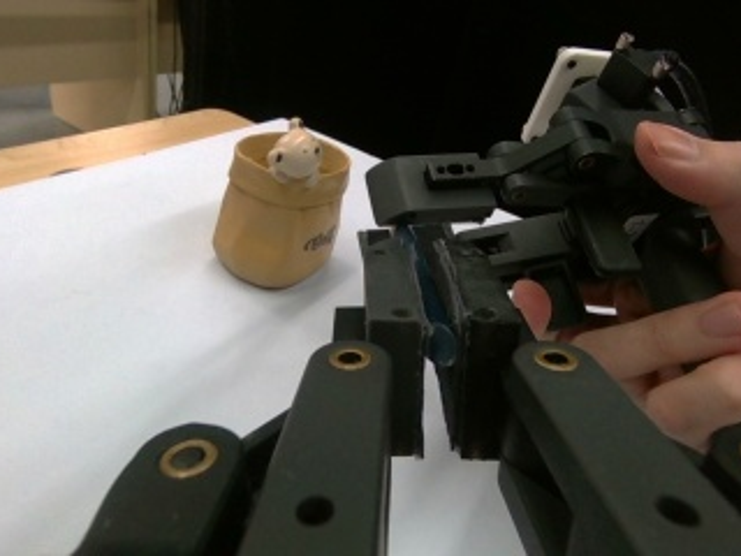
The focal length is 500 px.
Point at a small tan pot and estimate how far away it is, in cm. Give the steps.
Pixel: (276, 228)
Edge pixels: (224, 198), (337, 223)
Span in pixels = √((337 − 224)² + (223 − 198)²) = 116 px
Real span ≈ 7.2 cm
Distance = focal length × real span ÷ span in pixels = 500 × 7.2 ÷ 116 = 31.0 cm
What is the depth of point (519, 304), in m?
0.190
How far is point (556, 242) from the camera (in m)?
0.201
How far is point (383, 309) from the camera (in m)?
0.088
